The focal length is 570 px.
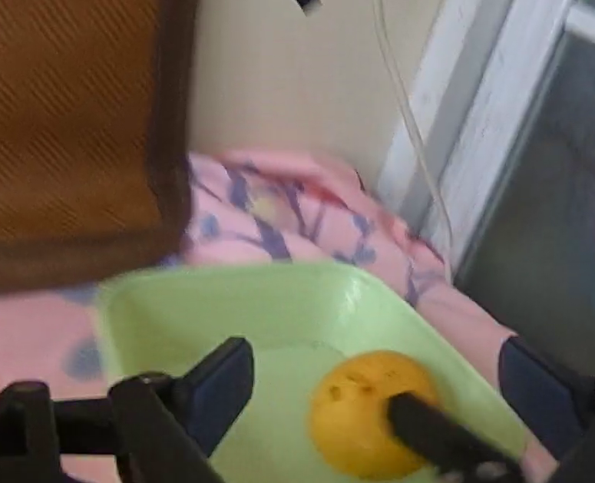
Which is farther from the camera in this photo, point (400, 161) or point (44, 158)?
point (400, 161)

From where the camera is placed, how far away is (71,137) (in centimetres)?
38.0

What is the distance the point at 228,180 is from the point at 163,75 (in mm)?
102

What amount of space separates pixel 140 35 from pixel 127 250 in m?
0.147

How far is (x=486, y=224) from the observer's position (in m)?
0.531

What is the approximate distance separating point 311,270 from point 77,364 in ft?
0.480

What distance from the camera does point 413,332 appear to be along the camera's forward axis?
0.313 m

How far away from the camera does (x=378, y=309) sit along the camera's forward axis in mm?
332

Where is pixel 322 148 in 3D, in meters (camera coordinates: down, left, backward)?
(-0.089, -0.024, -0.545)

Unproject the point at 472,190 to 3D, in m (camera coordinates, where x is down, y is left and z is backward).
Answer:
(-0.048, -0.165, -0.522)

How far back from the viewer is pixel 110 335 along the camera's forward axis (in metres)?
0.250

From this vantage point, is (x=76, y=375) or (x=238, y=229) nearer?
(x=76, y=375)

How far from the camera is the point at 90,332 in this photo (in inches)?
12.45

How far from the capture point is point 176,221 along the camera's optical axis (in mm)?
419

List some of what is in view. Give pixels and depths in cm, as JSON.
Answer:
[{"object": "shallow pale-green plastic tray", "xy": [256, 309], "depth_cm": 32.7}, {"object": "round yellow citrus fruit", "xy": [371, 412], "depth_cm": 23.8}, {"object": "pink floral sheet", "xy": [294, 216], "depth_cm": 48.4}]

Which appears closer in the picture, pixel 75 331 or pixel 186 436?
pixel 186 436

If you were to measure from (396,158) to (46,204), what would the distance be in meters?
0.359

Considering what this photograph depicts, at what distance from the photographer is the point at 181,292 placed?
0.301 metres
